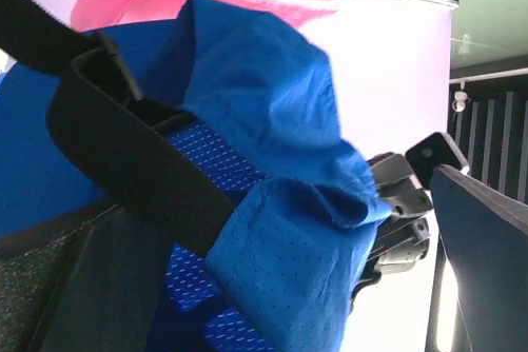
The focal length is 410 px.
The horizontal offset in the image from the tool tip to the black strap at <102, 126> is 4.8 cm left.
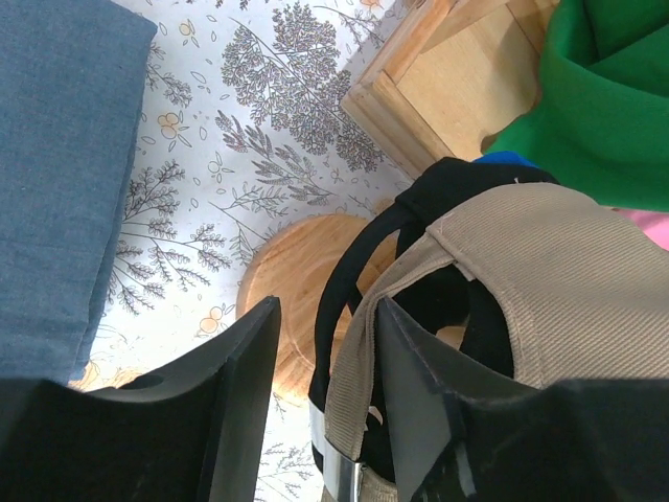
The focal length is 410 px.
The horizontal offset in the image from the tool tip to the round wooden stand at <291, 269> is 3.0 cm left.
